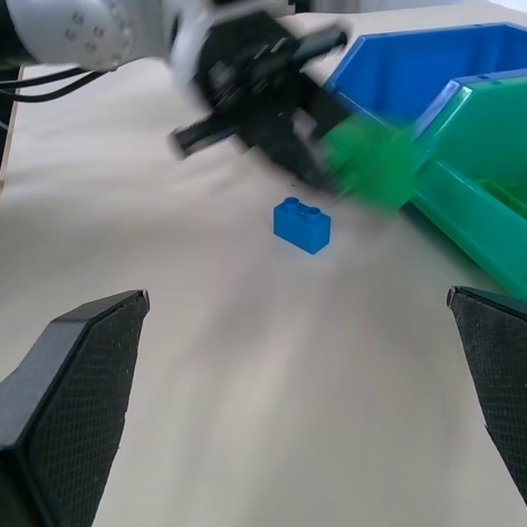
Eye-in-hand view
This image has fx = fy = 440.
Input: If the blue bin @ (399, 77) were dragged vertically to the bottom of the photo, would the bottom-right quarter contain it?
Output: yes
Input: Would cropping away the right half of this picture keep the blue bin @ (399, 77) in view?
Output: no
